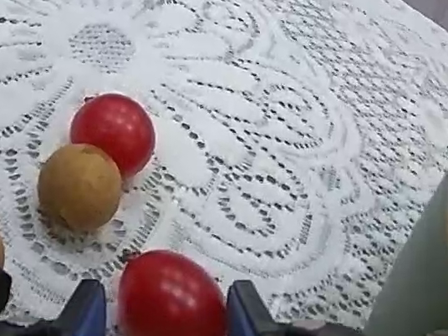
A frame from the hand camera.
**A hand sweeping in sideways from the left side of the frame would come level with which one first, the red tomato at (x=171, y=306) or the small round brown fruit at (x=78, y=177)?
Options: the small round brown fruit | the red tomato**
the small round brown fruit

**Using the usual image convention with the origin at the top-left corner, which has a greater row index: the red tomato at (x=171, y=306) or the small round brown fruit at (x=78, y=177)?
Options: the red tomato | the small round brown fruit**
the red tomato

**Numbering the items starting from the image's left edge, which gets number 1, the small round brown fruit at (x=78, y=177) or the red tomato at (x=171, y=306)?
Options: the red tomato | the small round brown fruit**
the small round brown fruit

